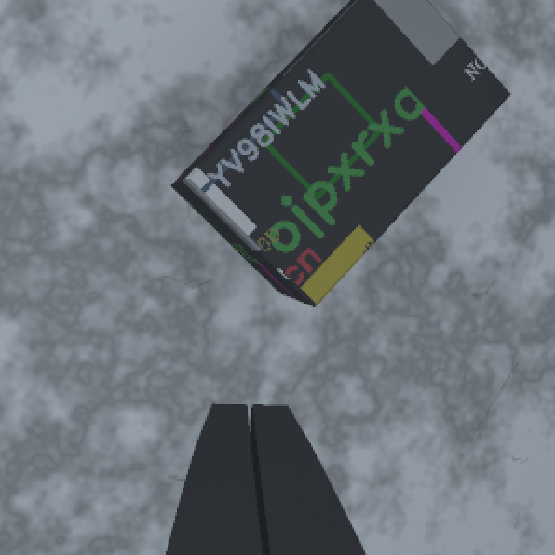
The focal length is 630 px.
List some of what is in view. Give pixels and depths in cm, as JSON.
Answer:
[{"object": "box", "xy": [343, 138], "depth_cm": 14.5}]

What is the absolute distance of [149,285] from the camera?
0.546 feet

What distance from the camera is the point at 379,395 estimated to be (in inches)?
7.39

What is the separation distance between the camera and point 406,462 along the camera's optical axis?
192 mm

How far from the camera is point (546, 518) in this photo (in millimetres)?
207

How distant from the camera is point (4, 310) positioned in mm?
156

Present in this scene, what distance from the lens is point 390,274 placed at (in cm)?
18.5

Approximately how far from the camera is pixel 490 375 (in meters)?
0.197

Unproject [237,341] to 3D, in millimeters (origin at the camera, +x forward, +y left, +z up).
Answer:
(175, 12, -18)

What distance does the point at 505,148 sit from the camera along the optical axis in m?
0.192
